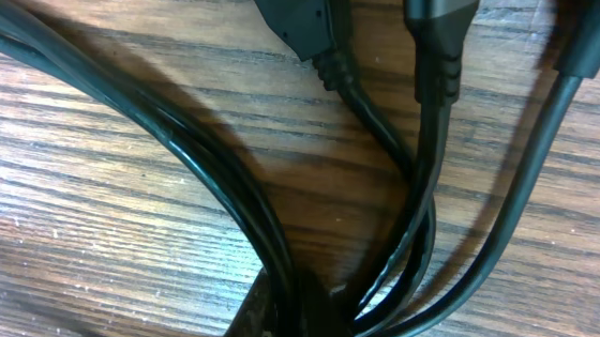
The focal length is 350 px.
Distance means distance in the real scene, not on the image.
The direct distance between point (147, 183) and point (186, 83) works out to 3 centimetres.
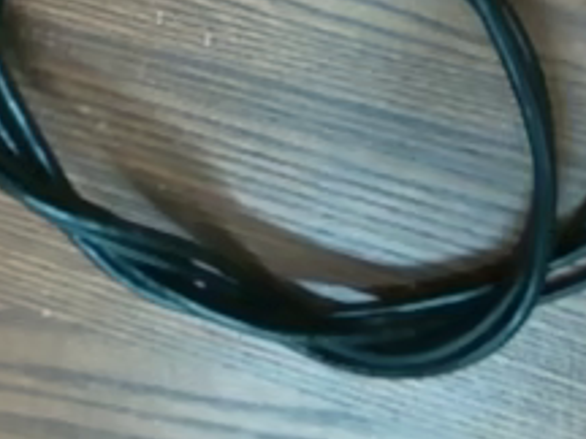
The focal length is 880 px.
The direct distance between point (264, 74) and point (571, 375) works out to 11 centimetres.
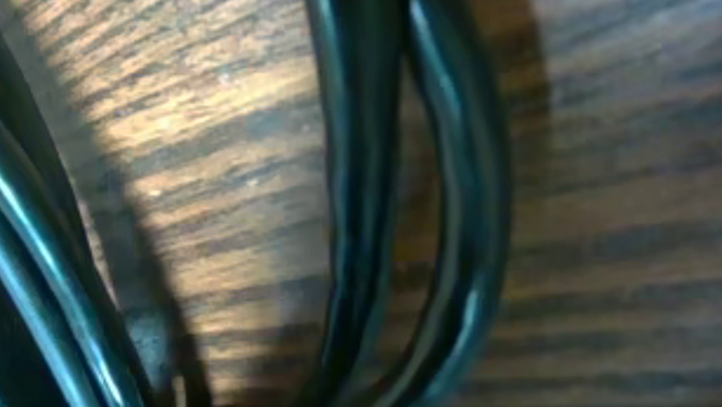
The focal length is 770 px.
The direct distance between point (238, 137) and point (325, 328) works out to 2 centimetres.
